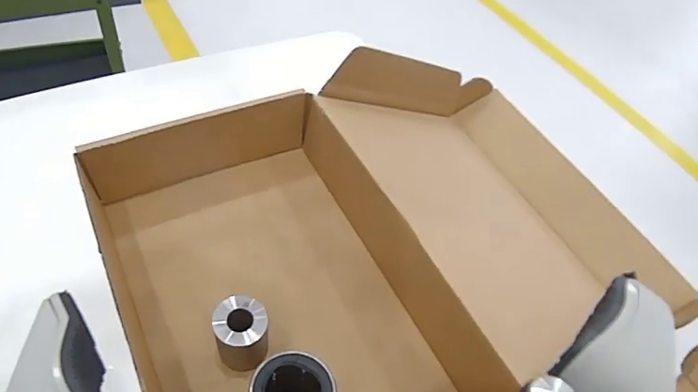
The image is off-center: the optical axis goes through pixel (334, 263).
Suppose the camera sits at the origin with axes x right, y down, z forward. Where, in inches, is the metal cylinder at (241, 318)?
(-2.3, 1.5, 12.2)
